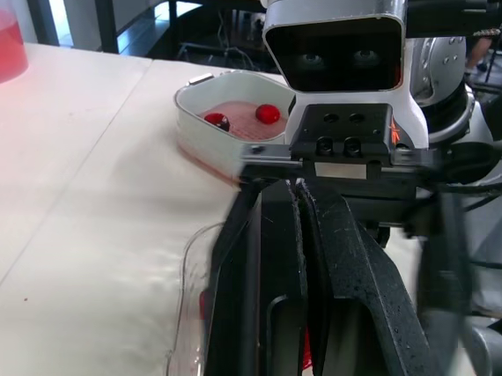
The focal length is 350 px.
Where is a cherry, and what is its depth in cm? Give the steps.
Position in the image: (267, 114)
Edges: (255, 114), (279, 114)
Apparent span = 279 - 255 = 24 px
Real span ≈ 3.3 cm
Depth = focal length × real span / apparent span = 350 × 3.3 / 24 = 48.1 cm
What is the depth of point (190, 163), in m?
0.43
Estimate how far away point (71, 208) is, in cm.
35.4
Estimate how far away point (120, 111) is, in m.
0.51
